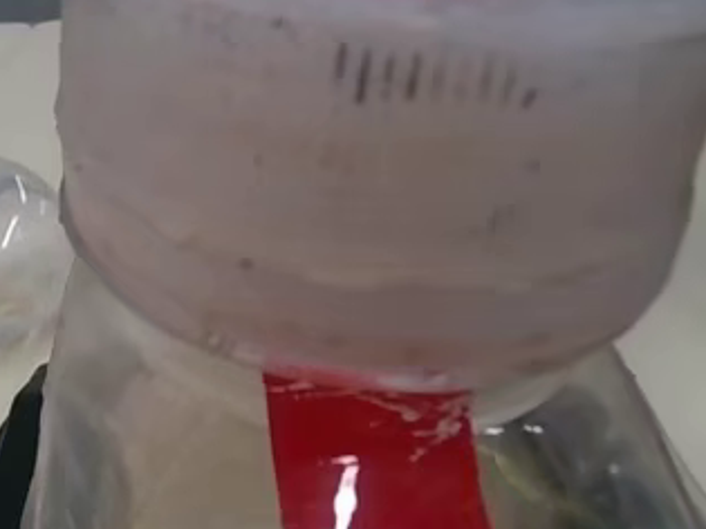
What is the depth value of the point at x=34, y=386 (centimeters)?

6.9 centimeters

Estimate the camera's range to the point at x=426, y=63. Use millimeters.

61 millimeters

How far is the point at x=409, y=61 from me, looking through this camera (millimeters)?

60 millimeters

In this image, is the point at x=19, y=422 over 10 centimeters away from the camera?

no

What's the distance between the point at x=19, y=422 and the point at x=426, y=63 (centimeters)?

4.1 centimeters

